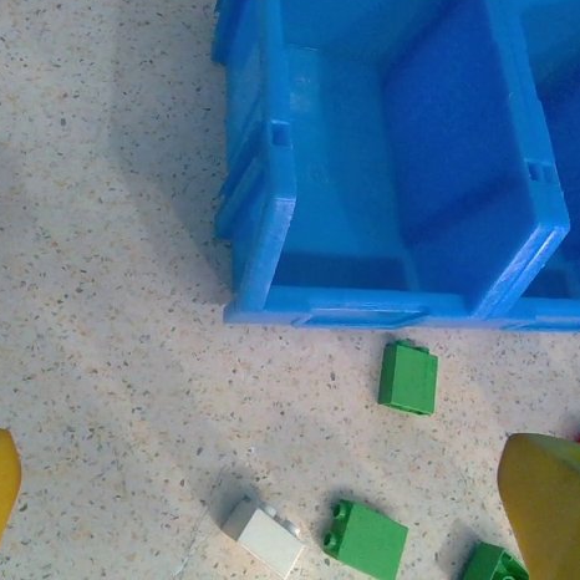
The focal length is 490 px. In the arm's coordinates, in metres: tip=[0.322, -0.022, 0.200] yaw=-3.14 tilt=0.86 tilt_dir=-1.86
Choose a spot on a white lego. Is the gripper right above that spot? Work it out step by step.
White lego: pixel (254, 524)
Where the gripper would land: (148, 451)
Offset right in the picture ≈ 0.051 m
Offset up in the picture ≈ -0.034 m
Picture right, in the arm's axes = (cos(yaw), sin(yaw)) = (cos(-3.14), sin(-3.14)) = (-1.000, -0.002)
Picture up, in the arm's axes = (-sin(yaw), cos(yaw)) = (0.002, -1.000)
Move = offset right × picture right + offset up × picture up = 0.051 × (-1.000, -0.002) + (-0.034) × (0.002, -1.000) = (-0.051, 0.034) m
Goal = tip + move = (0.322, -0.022) + (-0.051, 0.034) = (0.271, 0.012) m
Length of the move = √((-0.051)² + 0.034²) = 0.061 m
Lined up (within 0.02 m)? 0.061 ≥ 0.02, so no
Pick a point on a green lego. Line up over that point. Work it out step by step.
Green lego: pixel (365, 539)
Where the gripper would land: (148, 451)
Offset right in the picture ≈ 0.122 m
Offset up in the picture ≈ -0.046 m
Picture right, in the arm's axes = (cos(yaw), sin(yaw)) = (cos(-3.14), sin(-3.14)) = (-1.000, -0.002)
Picture up, in the arm's axes = (-sin(yaw), cos(yaw)) = (0.002, -1.000)
Move = offset right × picture right + offset up × picture up = 0.122 × (-1.000, -0.002) + (-0.046) × (0.002, -1.000) = (-0.122, 0.046) m
Goal = tip + move = (0.322, -0.022) + (-0.122, 0.046) = (0.200, 0.024) m
Length of the move = √((-0.122)² + 0.046²) = 0.130 m
Lined up before the move (within 0.02 m)? 0.130 ≥ 0.02, so no
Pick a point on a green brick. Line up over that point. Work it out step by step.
Green brick: pixel (492, 561)
Where the gripper would land: (148, 451)
Offset right in the picture ≈ 0.205 m
Offset up in the picture ≈ -0.061 m
Picture right, in the arm's axes = (cos(yaw), sin(yaw)) = (cos(-3.14), sin(-3.14)) = (-1.000, -0.002)
Picture up, in the arm's axes = (-sin(yaw), cos(yaw)) = (0.002, -1.000)
Move = offset right × picture right + offset up × picture up = 0.205 × (-1.000, -0.002) + (-0.061) × (0.002, -1.000) = (-0.205, 0.061) m
Goal = tip + move = (0.322, -0.022) + (-0.205, 0.061) = (0.117, 0.039) m
Length of the move = √((-0.205)² + 0.061²) = 0.214 m
Lined up before the move (within 0.02 m)? 0.214 ≥ 0.02, so no
